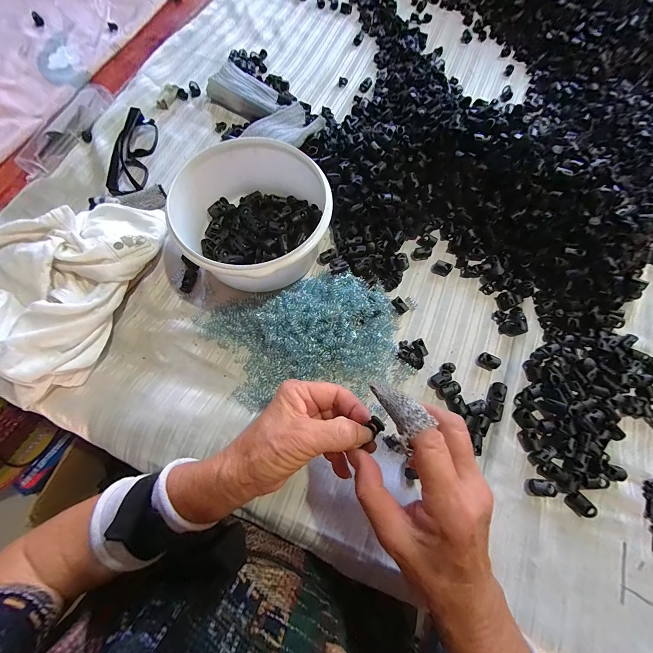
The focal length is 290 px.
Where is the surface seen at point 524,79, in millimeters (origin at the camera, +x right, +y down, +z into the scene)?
(315, -393, 454)

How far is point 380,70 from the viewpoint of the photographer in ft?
1.50

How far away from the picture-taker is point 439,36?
0.49 metres

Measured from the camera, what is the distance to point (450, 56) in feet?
1.54

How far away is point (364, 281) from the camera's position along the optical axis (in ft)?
1.07

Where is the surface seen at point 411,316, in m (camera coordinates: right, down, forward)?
(0.098, -0.011, 0.330)

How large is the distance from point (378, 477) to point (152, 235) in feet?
1.11

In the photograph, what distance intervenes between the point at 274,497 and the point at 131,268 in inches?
10.80

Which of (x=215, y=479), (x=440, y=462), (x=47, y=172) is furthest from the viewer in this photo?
(x=47, y=172)

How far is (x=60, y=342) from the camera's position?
0.876 ft

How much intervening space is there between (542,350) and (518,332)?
0.03 meters

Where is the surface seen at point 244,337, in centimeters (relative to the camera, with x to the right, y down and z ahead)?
(-9.0, 1.2, 31.1)

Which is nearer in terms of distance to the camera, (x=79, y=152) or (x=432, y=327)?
(x=432, y=327)

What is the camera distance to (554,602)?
9.47 inches

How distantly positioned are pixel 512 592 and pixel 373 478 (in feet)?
0.61

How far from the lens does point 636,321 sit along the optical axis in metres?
0.33

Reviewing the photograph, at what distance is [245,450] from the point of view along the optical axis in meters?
0.20

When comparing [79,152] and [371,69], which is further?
[371,69]

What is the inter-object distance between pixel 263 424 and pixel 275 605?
0.19 metres

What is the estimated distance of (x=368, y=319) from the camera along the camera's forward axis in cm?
31.3

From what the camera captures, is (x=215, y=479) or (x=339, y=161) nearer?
(x=215, y=479)

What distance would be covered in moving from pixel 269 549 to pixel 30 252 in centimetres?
39.2

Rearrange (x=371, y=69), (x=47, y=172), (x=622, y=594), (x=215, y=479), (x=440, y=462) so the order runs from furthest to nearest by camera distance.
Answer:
1. (x=371, y=69)
2. (x=47, y=172)
3. (x=622, y=594)
4. (x=215, y=479)
5. (x=440, y=462)
